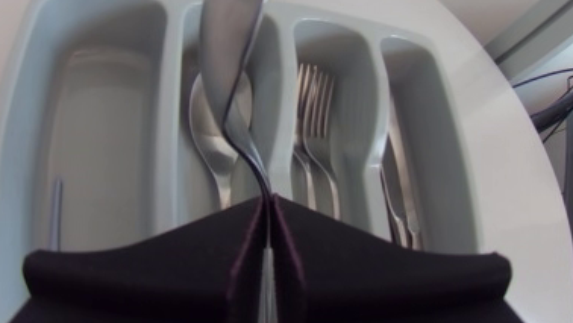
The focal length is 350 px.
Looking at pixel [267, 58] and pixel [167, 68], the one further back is pixel [267, 58].
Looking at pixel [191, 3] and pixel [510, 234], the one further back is pixel [510, 234].
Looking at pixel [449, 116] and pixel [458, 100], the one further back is pixel [458, 100].
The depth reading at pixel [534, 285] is 11.5in.
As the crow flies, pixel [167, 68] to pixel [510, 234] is 13.6in.
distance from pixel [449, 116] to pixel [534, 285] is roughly 9.5in
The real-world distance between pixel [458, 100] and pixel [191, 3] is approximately 11.3in.
